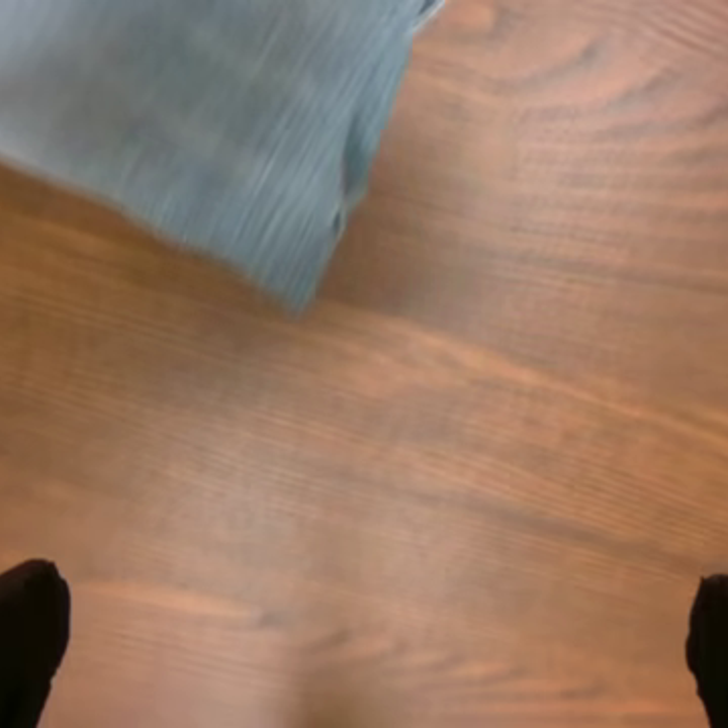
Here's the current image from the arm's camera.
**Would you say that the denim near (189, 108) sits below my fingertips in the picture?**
No.

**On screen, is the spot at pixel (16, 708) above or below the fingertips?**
Below.

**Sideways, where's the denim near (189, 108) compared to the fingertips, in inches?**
Left: 2.8 in.

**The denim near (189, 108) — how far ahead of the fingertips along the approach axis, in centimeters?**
~18.6 cm.

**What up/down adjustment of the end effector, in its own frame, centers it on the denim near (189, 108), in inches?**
Up: 2.0 in.

